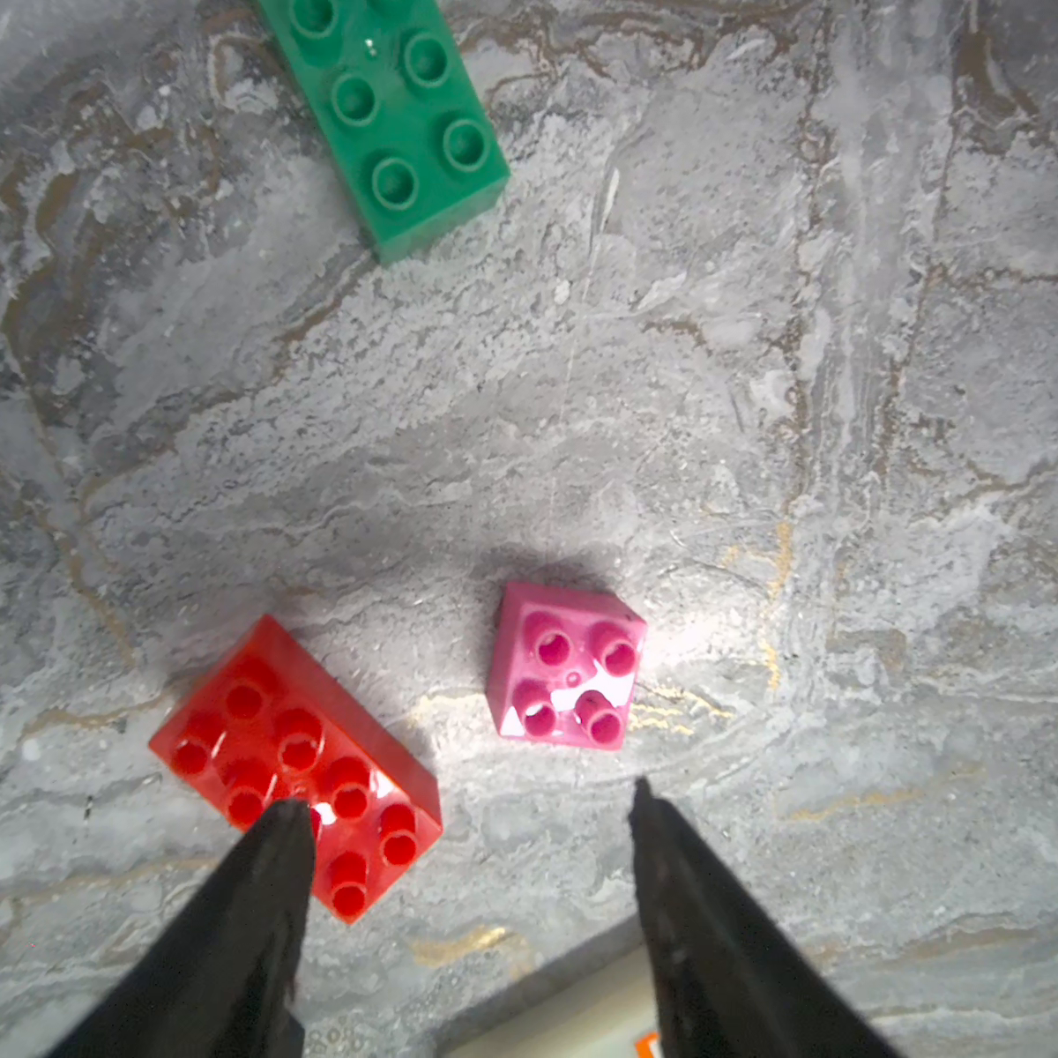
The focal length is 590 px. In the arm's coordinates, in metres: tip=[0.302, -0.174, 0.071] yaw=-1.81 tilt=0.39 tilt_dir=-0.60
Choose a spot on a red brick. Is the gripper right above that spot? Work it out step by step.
Red brick: pixel (282, 741)
Going straight down, the gripper lands at: (441, 677)
Gap right in the picture ≈ -0.037 m
Gap up in the picture ≈ -0.003 m
Picture right, in the arm's axes = (cos(yaw), sin(yaw)) = (cos(-1.81), sin(-1.81)) = (-0.237, -0.972)
Picture up, in the arm's axes = (-sin(yaw), cos(yaw)) = (0.972, -0.237)
Move = gap right × picture right + gap up × picture up = -0.037 × (-0.237, -0.972) + (-0.003) × (0.972, -0.237) = (0.006, 0.037) m
Goal = tip + move = (0.302, -0.174) + (0.006, 0.037) = (0.308, -0.137) m
Length of the move = √(0.006² + 0.037²) = 0.037 m
Lined up (within 0.02 m)? 0.037 ≥ 0.02, so no
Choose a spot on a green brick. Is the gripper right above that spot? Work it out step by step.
Green brick: pixel (401, 120)
Going straight down, the gripper lands at: (441, 677)
Gap right in the picture ≈ -0.009 m
Gap up in the picture ≈ 0.120 m
Picture right, in the arm's axes = (cos(yaw), sin(yaw)) = (cos(-1.81), sin(-1.81)) = (-0.237, -0.972)
Picture up, in the arm's axes = (-sin(yaw), cos(yaw)) = (0.972, -0.237)
Move = gap right × picture right + gap up × picture up = -0.009 × (-0.237, -0.972) + 0.120 × (0.972, -0.237) = (0.119, -0.020) m
Goal = tip + move = (0.302, -0.174) + (0.119, -0.020) = (0.421, -0.194) m
Length of the move = √(0.119² + (-0.020)²) = 0.121 m
Lined up (within 0.02 m)? 0.121 ≥ 0.02, so no
